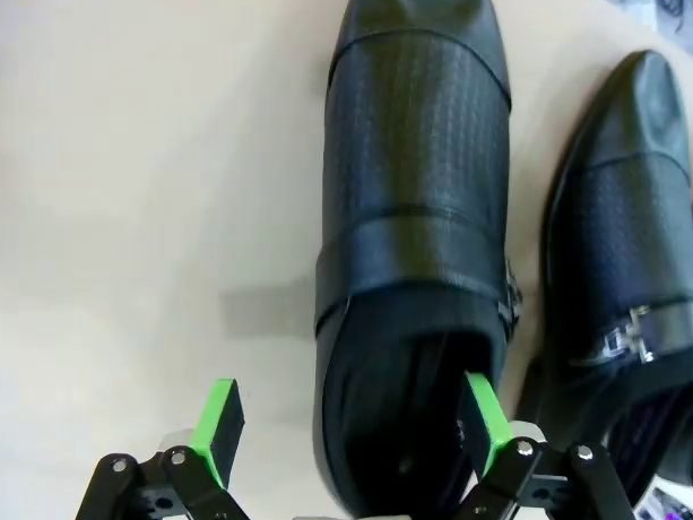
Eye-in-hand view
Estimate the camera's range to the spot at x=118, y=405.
21.8 centimetres
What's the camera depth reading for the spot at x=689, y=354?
13.7 centimetres
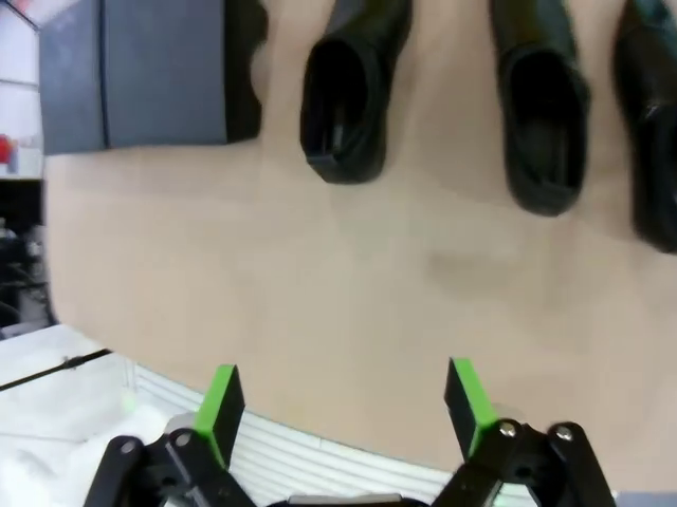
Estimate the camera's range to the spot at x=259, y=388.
47.8 centimetres
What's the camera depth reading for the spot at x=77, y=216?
58.7 centimetres
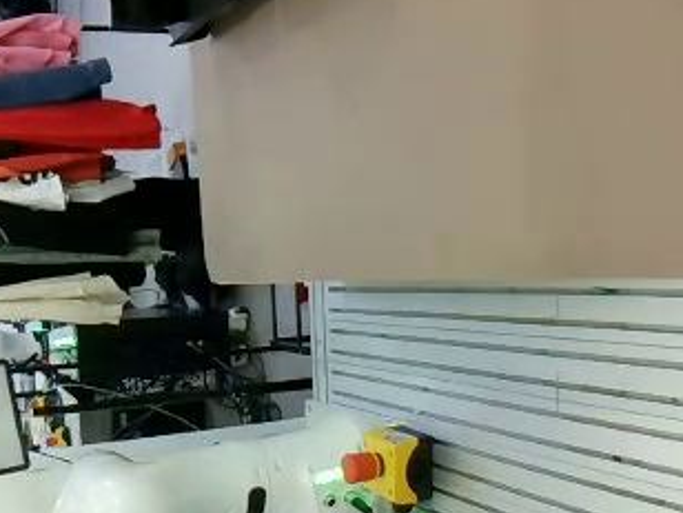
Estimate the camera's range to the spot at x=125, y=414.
339.0 centimetres
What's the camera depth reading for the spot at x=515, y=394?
82.9 centimetres
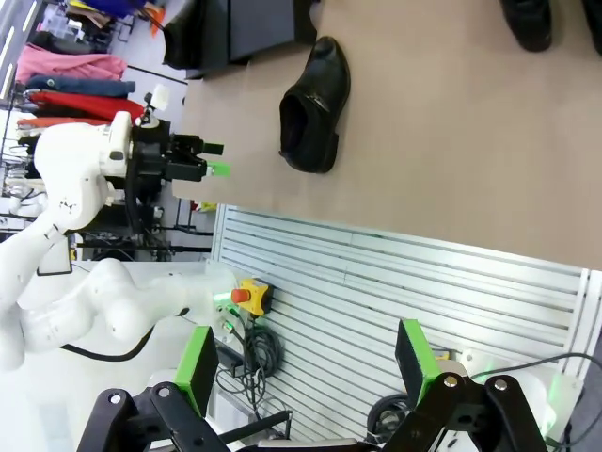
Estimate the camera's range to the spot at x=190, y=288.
87.6 centimetres
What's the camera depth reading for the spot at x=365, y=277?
71.3 centimetres
